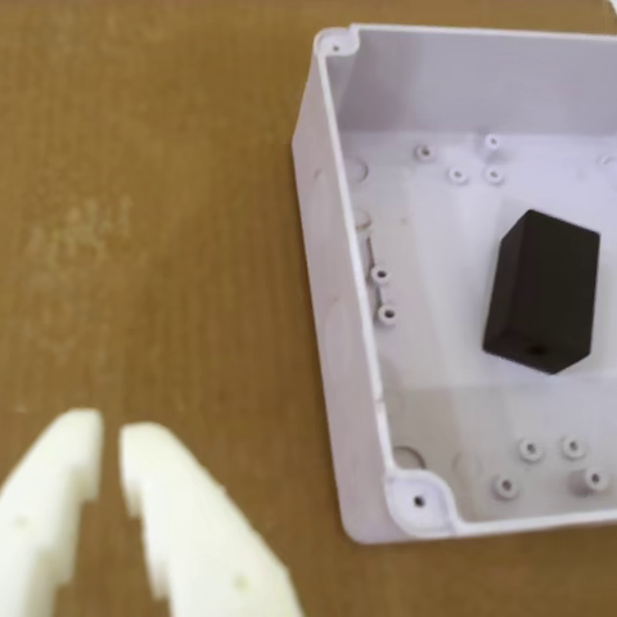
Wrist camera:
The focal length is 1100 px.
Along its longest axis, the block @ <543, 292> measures 1.5 in.
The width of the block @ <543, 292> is 0.9 in.
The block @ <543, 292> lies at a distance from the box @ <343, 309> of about 2.0 in.
